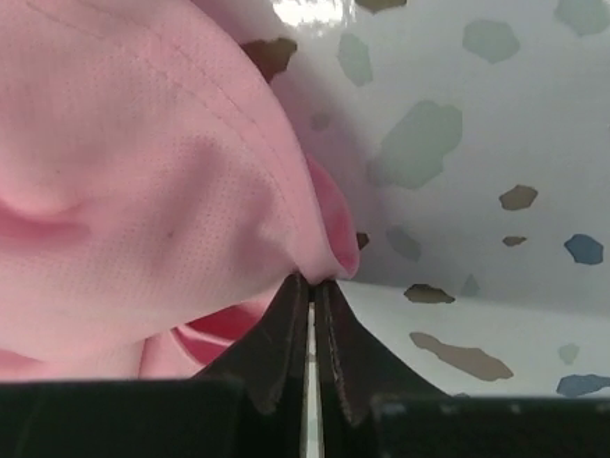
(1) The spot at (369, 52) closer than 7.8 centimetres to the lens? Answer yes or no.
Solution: no
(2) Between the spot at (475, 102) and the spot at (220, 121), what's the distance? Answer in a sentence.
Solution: My estimate is 5.6 centimetres.
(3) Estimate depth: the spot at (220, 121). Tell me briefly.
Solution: 12.6 centimetres from the camera.
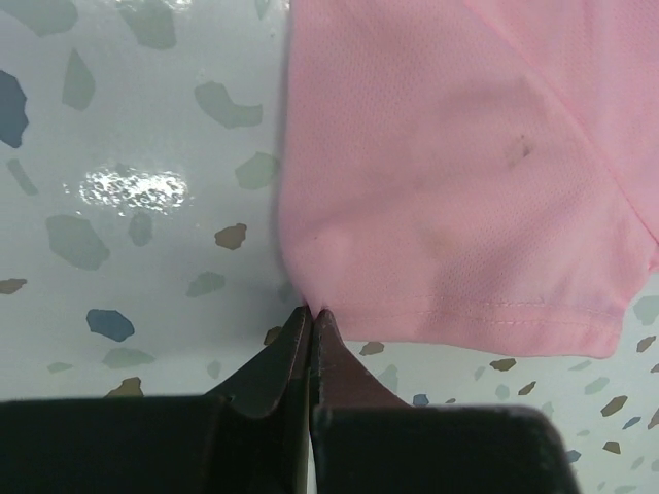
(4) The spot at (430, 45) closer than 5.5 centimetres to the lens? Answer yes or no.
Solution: no
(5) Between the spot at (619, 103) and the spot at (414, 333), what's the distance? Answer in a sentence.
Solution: My estimate is 11.1 centimetres.
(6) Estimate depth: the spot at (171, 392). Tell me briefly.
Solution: 15.5 centimetres from the camera.
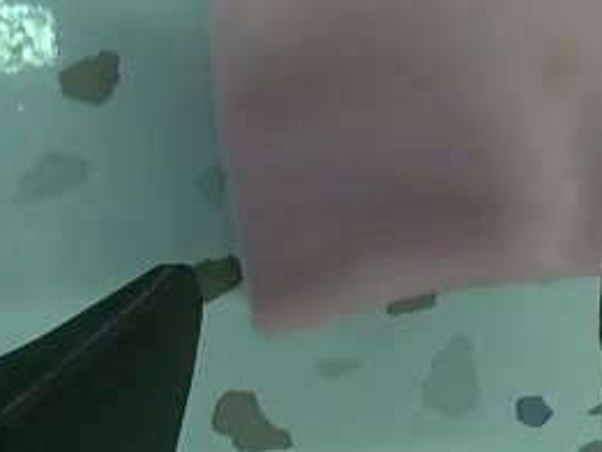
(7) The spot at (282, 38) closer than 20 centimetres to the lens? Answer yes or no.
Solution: yes
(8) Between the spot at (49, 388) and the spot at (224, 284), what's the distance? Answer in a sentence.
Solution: My estimate is 7.9 centimetres.
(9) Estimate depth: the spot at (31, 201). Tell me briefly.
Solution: 16.7 centimetres from the camera.
